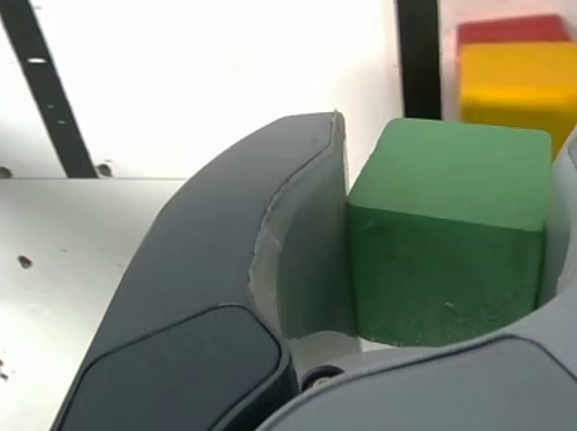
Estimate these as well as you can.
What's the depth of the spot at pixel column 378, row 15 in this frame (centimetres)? 23.9 cm.
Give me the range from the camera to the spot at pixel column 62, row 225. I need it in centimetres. 36.0 cm.
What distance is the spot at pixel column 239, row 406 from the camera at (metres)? 0.066 m.
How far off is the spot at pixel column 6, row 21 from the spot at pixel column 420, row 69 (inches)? 7.8 in.
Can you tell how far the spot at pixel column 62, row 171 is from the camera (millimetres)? 335 mm.
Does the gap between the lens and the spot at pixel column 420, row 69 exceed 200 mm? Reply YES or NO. YES.
